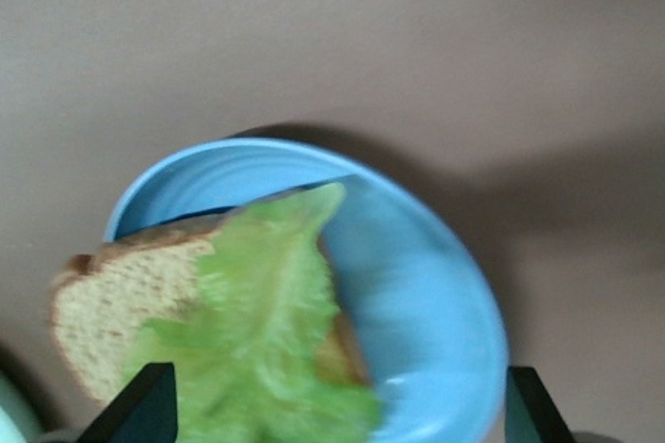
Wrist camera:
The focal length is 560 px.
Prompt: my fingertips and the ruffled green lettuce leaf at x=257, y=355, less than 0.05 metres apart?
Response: No

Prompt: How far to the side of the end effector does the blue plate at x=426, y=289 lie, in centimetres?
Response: right 3.0

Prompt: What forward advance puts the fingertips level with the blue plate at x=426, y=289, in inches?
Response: 3.2

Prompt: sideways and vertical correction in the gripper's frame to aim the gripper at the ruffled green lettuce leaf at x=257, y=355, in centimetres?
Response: left 4.1, then down 2.4

